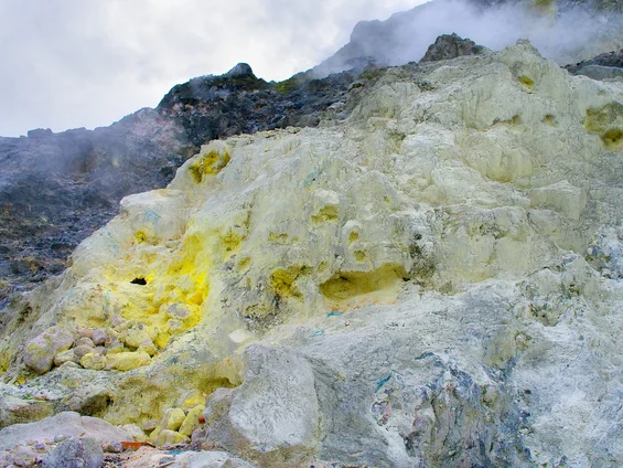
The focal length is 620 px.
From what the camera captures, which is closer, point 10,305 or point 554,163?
point 554,163

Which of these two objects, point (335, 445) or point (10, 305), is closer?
point (335, 445)

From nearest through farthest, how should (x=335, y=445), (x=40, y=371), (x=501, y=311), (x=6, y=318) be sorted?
1. (x=335, y=445)
2. (x=501, y=311)
3. (x=40, y=371)
4. (x=6, y=318)

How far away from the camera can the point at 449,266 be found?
6917 mm

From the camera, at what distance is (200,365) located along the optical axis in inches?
284

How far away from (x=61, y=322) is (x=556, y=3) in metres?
19.4

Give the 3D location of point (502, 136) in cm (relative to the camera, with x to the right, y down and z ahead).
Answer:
(260, -133, 846)

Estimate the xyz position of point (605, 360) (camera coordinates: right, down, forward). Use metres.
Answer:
(2.65, 1.14, 5.59)

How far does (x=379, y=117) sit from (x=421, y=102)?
27.6 inches

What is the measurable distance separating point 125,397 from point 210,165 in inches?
203

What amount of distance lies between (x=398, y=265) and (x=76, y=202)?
13477 millimetres

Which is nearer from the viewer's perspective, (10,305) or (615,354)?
(615,354)

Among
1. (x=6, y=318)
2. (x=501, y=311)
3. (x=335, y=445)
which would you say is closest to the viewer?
(x=335, y=445)

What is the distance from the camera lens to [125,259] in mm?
9620

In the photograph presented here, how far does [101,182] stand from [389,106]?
1162cm

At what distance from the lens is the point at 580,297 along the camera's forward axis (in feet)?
20.8

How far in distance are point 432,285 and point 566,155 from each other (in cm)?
304

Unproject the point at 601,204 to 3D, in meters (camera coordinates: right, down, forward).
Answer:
(3.56, -0.36, 7.63)

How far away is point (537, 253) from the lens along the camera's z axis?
682cm

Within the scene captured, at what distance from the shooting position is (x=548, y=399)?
17.8 feet

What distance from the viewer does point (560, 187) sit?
7635 mm

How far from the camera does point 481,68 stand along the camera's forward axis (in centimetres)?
960

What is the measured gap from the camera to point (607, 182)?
8.09m
